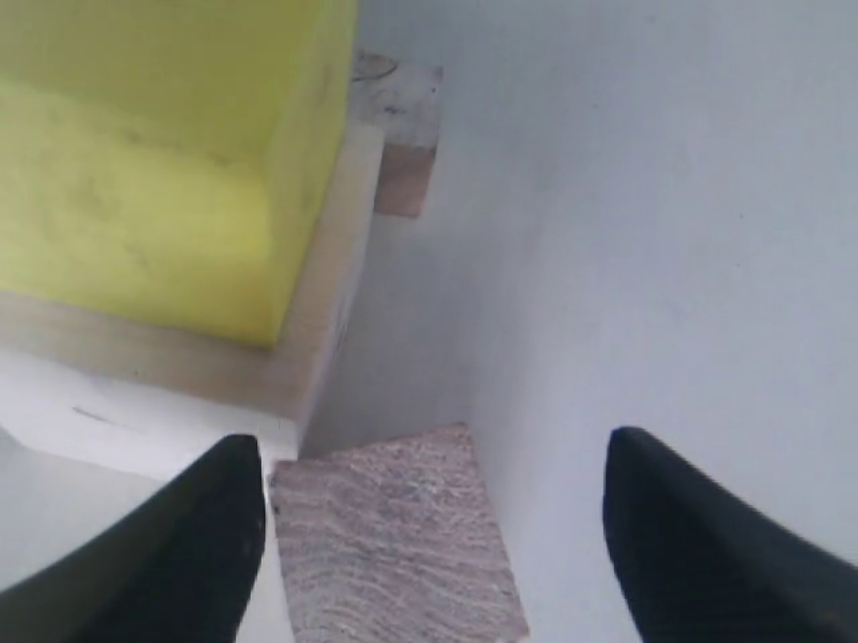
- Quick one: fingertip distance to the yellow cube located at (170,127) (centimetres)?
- 7.4 centimetres
